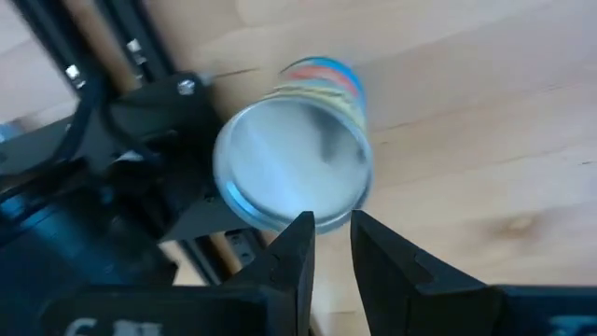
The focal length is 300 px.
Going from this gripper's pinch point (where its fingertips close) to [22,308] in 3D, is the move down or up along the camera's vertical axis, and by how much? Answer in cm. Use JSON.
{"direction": "down", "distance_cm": 2.6}

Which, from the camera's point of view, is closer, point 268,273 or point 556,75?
point 268,273

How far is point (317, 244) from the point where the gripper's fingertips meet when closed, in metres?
0.177

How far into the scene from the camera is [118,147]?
0.204m

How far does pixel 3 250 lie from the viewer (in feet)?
0.315

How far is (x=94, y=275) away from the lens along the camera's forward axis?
120mm

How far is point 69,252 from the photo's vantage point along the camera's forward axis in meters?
0.114

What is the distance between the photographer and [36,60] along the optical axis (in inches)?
8.85

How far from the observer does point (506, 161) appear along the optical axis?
21.2cm

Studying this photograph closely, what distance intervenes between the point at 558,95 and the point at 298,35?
6.56 inches

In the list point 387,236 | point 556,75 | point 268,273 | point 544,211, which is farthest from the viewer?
point 544,211

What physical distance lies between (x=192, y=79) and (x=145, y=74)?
0.131 feet

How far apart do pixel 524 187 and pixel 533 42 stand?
10.2cm

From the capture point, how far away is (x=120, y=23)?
0.195 meters

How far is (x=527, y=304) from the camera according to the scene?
3.5 cm

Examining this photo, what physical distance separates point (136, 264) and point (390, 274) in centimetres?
12.5

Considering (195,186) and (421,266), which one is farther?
(195,186)

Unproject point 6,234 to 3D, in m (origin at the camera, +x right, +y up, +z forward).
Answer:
(-0.095, -0.021, 0.097)

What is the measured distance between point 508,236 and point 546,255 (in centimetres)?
3.7

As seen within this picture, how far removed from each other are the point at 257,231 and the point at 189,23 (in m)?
0.175

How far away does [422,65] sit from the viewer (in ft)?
0.622

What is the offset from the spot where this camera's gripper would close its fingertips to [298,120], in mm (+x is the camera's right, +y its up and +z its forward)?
(-11, 40, 14)

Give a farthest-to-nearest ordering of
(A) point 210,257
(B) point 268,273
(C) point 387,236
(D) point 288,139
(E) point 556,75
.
1. (A) point 210,257
2. (E) point 556,75
3. (D) point 288,139
4. (C) point 387,236
5. (B) point 268,273

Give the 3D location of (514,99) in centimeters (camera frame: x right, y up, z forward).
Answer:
(13.6, 4.6, 19.1)

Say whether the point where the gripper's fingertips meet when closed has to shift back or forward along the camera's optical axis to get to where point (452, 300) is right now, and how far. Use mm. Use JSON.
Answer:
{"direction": "back", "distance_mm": 66}

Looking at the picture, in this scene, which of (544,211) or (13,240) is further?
(544,211)

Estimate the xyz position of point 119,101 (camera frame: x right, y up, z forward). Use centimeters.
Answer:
(-12.3, 4.7, 20.3)
